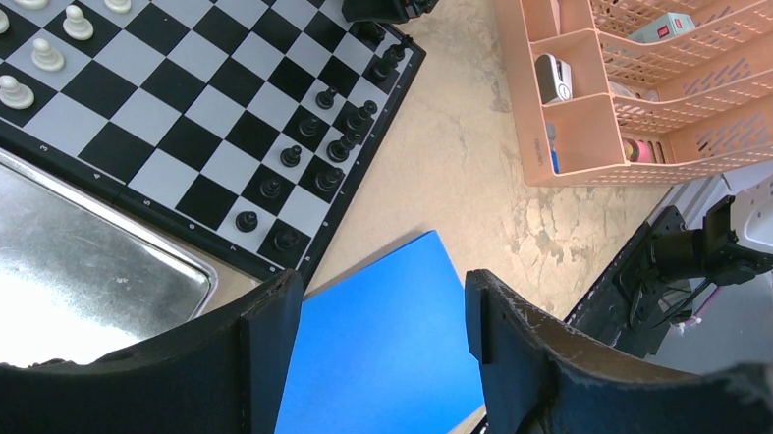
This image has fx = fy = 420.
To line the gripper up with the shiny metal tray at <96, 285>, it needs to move 195 millimeters to the left.
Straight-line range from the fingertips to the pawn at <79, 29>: 289 millimeters.
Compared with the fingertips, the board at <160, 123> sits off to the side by 170 millimeters to the left.
